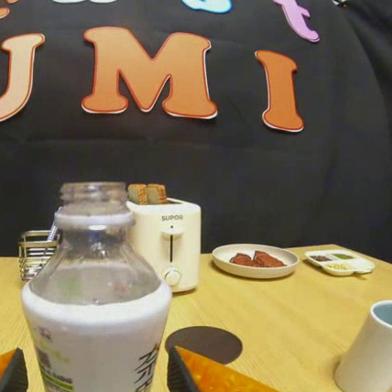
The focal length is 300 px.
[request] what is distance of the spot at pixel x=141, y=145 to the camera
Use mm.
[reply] 695 millimetres.
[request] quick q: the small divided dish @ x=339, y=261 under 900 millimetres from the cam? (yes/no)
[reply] Yes.
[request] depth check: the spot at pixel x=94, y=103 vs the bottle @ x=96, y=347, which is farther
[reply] The spot at pixel x=94, y=103.
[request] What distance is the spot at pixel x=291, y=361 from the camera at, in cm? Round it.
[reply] 25 centimetres.
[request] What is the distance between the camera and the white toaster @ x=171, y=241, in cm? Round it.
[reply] 42 centimetres.
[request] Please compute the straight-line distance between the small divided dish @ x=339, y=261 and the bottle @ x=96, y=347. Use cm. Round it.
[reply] 63 centimetres.
